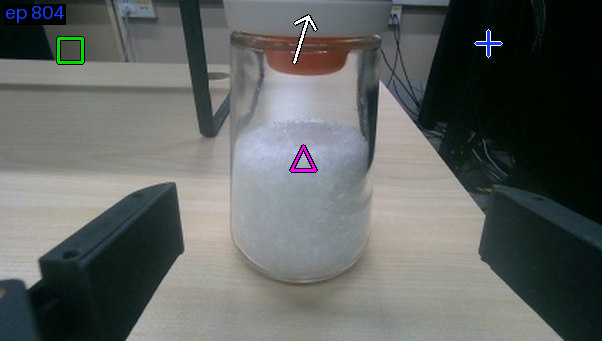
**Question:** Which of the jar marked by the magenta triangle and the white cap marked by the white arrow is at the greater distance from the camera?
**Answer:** jar

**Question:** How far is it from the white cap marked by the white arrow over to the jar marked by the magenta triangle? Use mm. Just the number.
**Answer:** 47

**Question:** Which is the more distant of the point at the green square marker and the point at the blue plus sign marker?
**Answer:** point at the green square marker

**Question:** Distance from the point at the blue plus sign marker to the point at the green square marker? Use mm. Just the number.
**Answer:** 1862

